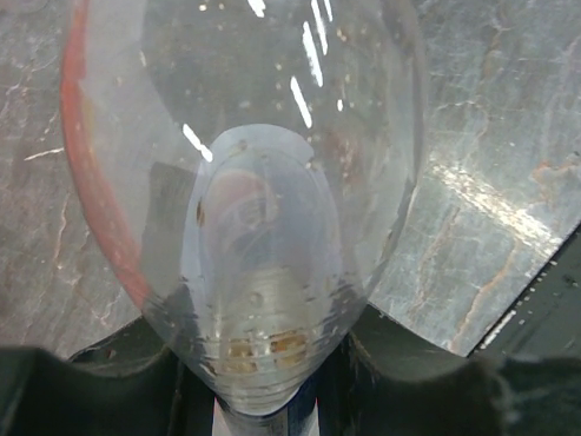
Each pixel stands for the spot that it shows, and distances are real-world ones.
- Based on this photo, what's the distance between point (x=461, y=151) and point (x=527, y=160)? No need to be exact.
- ~42 mm
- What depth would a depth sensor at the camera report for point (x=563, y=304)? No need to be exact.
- ~297 mm
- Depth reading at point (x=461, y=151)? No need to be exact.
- ~307 mm
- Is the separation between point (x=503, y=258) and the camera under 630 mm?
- yes
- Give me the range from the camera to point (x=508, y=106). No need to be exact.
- ~304 mm
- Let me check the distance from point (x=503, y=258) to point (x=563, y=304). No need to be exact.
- ~46 mm
